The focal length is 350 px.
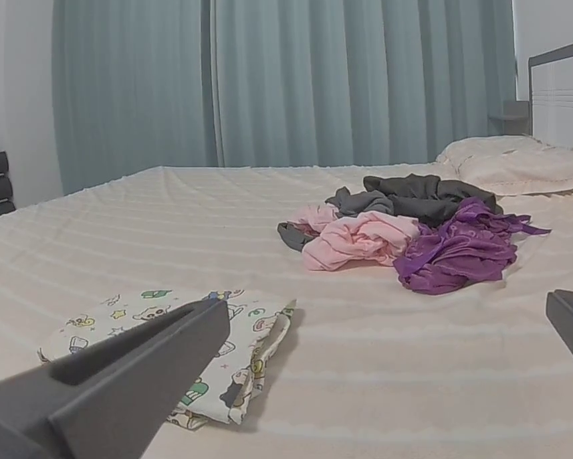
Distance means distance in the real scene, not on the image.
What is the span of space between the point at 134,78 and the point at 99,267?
1.880m

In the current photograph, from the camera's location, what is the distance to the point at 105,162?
248.1cm

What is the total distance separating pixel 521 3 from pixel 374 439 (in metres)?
1.812

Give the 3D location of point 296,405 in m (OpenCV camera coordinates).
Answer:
(0.004, 0.188, 0.374)

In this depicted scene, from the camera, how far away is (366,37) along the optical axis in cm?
160.2

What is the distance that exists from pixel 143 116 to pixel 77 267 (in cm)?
175.9

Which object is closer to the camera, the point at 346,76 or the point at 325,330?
the point at 325,330

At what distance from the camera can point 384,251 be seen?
0.627 meters

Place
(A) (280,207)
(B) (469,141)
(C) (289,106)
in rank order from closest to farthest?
(A) (280,207), (B) (469,141), (C) (289,106)

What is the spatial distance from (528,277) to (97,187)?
1.643 metres

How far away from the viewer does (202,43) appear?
76.31 inches

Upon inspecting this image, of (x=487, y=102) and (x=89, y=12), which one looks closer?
(x=487, y=102)

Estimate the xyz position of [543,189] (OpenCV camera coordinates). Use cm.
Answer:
(70.2, -7.5, 79.2)

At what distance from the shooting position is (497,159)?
2.864 ft

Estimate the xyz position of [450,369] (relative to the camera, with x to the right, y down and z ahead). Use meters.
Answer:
(0.176, 0.168, 0.369)

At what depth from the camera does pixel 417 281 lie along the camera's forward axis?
52.5 centimetres

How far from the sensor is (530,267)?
51.4 cm

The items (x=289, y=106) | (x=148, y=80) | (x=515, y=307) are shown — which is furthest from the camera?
(x=148, y=80)

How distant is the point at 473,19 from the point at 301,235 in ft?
5.125

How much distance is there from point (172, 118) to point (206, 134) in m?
0.273

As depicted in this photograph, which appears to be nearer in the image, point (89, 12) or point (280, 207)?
point (280, 207)

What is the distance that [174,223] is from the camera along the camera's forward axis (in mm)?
1006

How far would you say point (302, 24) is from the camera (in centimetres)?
169.3
